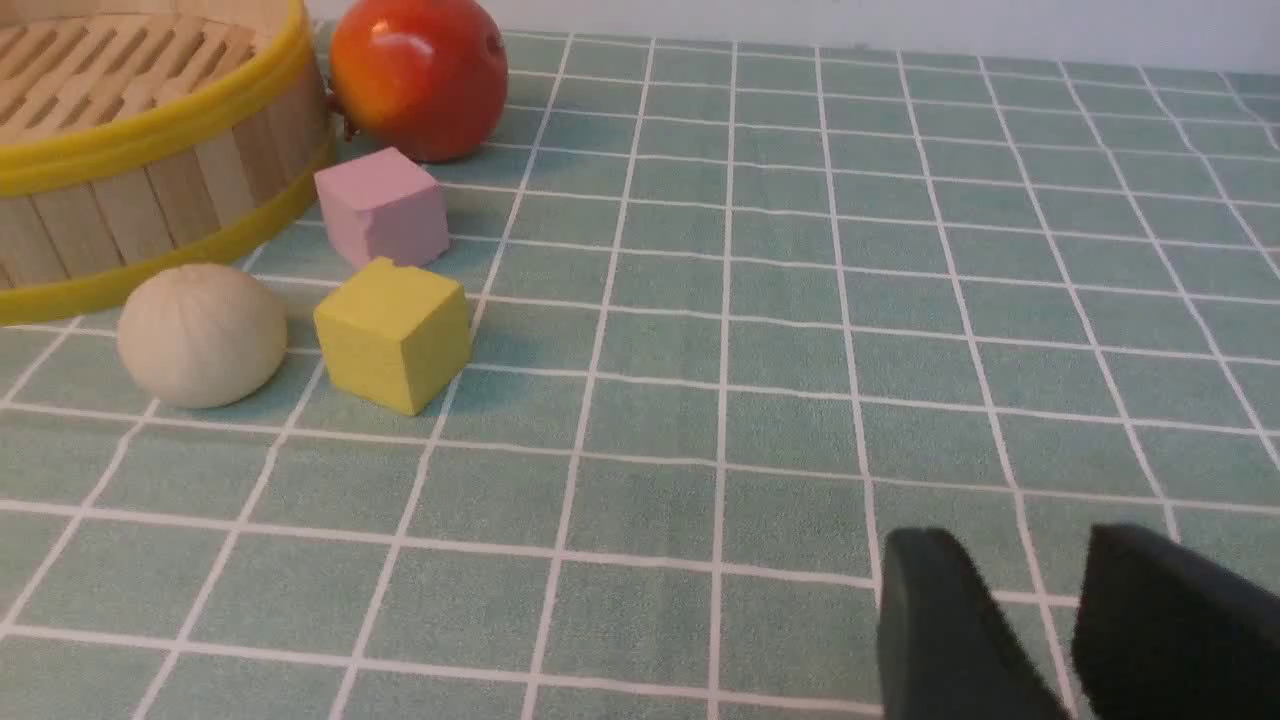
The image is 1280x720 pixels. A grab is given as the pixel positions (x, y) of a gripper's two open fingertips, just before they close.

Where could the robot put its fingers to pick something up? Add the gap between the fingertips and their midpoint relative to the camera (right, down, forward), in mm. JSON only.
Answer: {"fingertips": [[115, 423], [304, 300]], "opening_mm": 76, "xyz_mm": [-152, -7, 312]}

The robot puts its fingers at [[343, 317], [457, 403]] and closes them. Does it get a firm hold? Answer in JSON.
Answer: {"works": true}

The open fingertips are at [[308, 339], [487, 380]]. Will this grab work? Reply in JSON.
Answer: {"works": true}

